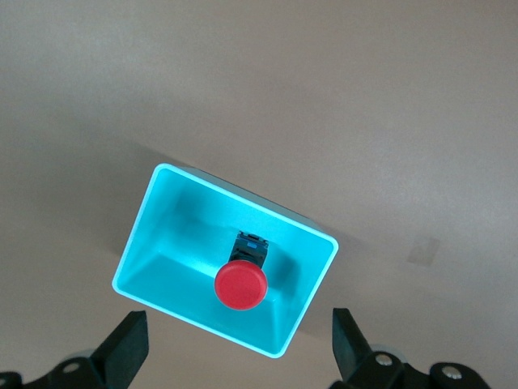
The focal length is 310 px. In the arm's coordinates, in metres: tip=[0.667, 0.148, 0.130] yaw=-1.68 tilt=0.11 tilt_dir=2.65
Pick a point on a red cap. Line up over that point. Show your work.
Red cap: pixel (240, 285)
Where the gripper would land: (250, 267)
Gap right in the picture ~ -0.008 m
Gap up in the picture ~ -0.013 m
Picture right, in the arm's axes = (cos(yaw), sin(yaw)) = (cos(-1.68), sin(-1.68)) = (-0.109, -0.994)
Picture up, in the arm's axes = (-sin(yaw), cos(yaw)) = (0.994, -0.109)
Move = gap right * picture right + gap up * picture up = -0.008 * (-0.109, -0.994) + (-0.013) * (0.994, -0.109) = (-0.012, 0.009) m
Target = tip + move = (0.667, 0.148) + (-0.012, 0.009) = (0.655, 0.157) m
Distance to move = sqrt((-0.012)**2 + 0.009**2) = 0.015 m
Already lined up (within 0.02 m)? 0.015 < 0.02, so yes
